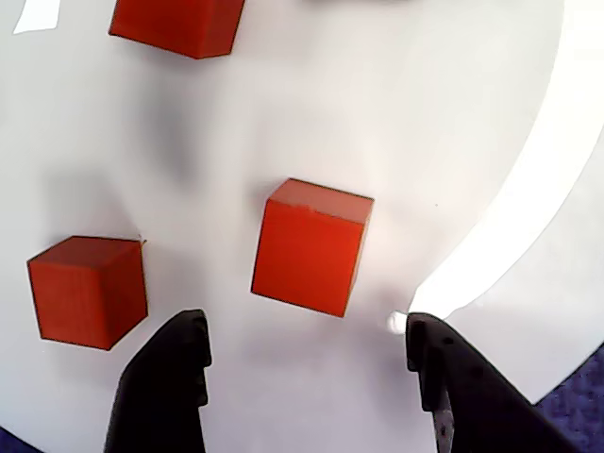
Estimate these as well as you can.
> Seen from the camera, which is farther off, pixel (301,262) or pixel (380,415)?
Pixel (380,415) is further.
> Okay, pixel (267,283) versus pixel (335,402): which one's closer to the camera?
Pixel (267,283) is closest.
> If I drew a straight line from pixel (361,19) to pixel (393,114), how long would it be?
That's roughly 24 millimeters.
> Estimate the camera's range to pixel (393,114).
116 millimeters or so.
